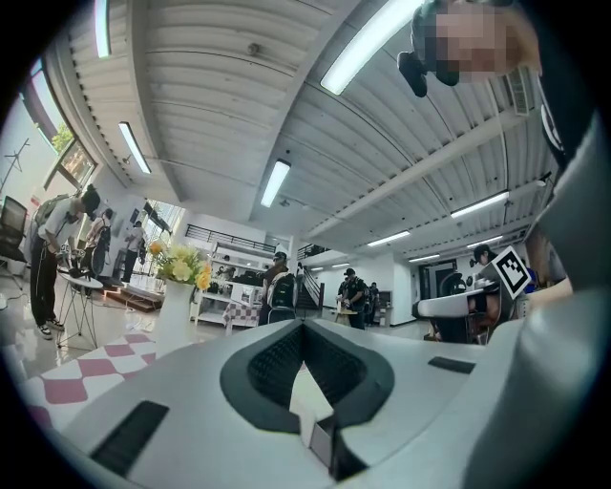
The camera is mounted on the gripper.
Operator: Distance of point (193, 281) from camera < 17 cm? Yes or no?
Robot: No.
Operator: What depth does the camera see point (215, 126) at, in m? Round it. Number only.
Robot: 1.50
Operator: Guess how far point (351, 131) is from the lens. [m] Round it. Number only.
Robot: 1.54
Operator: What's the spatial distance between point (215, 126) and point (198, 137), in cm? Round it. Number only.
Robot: 42
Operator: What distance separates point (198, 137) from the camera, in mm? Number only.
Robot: 1624
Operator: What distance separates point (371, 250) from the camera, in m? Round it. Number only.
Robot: 5.29
